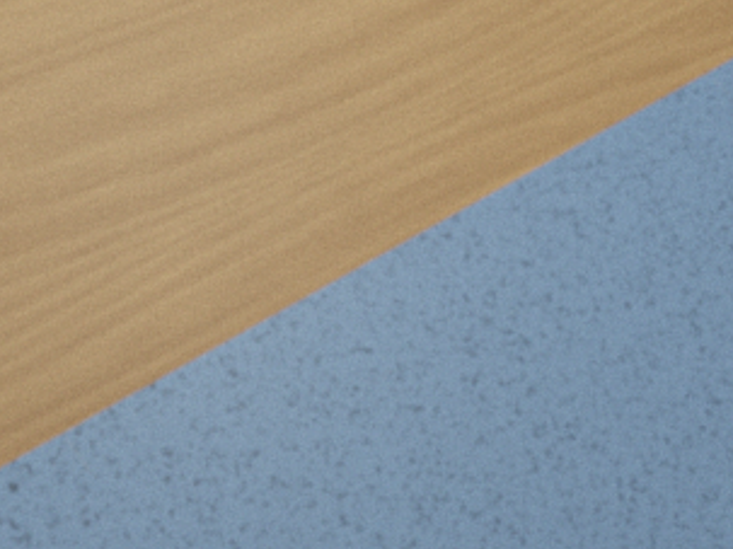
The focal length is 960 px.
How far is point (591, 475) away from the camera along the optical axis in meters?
0.241

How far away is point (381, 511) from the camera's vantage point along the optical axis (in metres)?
0.231

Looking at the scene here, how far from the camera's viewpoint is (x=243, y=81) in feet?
0.916

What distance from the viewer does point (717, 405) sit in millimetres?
254

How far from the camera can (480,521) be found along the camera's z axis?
23.3 centimetres

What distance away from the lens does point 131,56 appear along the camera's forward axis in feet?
0.911
